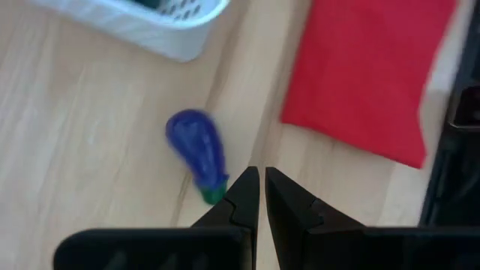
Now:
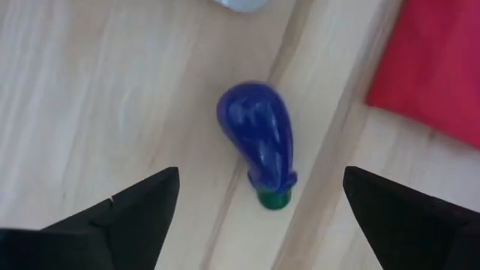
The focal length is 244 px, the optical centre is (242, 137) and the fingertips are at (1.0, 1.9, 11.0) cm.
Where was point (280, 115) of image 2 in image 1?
[212, 132]
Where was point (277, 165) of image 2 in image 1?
[211, 169]
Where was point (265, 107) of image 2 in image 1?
[200, 126]
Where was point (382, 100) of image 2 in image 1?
[290, 117]
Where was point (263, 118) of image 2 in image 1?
[199, 134]
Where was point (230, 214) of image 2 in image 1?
[182, 213]
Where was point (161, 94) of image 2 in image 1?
[124, 120]
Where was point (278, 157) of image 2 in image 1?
[212, 163]
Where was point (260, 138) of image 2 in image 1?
[198, 149]
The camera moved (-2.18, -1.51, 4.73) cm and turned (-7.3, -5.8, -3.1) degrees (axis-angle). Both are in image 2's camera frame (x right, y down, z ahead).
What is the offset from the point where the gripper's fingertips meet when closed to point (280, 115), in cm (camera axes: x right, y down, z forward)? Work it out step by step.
In image 1: (212, 132)
Lens distortion: small
With the camera's turn undone = (212, 132) rotated by (7.3, 5.8, 3.1) degrees = (238, 100)
Shift in x = 238 - 280 = -42 px
Pixels from centre = 238 - 242 = -4 px
Depth = (focal length * move right - pixels from centre * move ahead) / shift = (244 * (-2.18) - (-4) * 4.73) / (-42) = (-531.92 - (-18.92)) / (-42) = -513 / (-42) = 12.2 cm
Right of the camera = (x - centre x) * depth / focal length = (280 - 242) * 12.2 / 244 = 1.9 cm
Down from the camera = (y - centre y) * depth / focal length = (115 - 137) * 12.2 / 244 = -1.1 cm
From the fingertips = (right, down, depth) - fingertips = (1.9, -1.1, 12.2) - (1.0, 1.9, 11.0) = (0.9, -3.0, 1.2) cm
Between the fingers? no
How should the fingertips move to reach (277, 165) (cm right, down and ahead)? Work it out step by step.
In image 1: (211, 169)
Lens distortion: small
With the camera's turn undone = (211, 169) rotated by (7.3, 5.8, 3.1) degrees = (235, 137)
Shift in x = 235 - 277 = -42 px
Pixels from centre = 235 - 242 = -7 px
Depth = (focal length * move right - pixels from centre * move ahead) / shift = (244 * (-2.18) - (-7) * 4.73) / (-42) = (-531.92 - (-33.11)) / (-42) = -498.81 / (-42) = 11.9 cm
Right of the camera = (x - centre x) * depth / focal length = (277 - 242) * 11.9 / 244 = 1.7 cm
Down from the camera = (y - centre y) * depth / focal length = (165 - 137) * 11.9 / 244 = 1.4 cm
From the fingertips = (right, down, depth) - fingertips = (1.7, 1.4, 11.9) - (1.0, 1.9, 11.0) = (0.7, -0.5, 0.9) cm
Between the fingers? maybe
